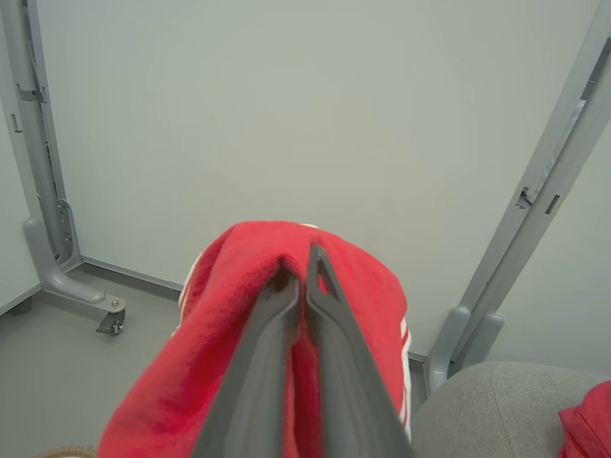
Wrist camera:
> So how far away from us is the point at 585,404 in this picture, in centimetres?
27.7 centimetres.
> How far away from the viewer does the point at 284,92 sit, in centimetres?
55.9 centimetres.
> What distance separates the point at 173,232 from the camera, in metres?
0.734 metres.
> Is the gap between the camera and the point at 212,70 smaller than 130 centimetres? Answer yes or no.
Yes.
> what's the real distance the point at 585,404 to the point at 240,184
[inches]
23.3 inches.
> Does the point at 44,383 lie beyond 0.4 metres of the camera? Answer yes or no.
Yes.
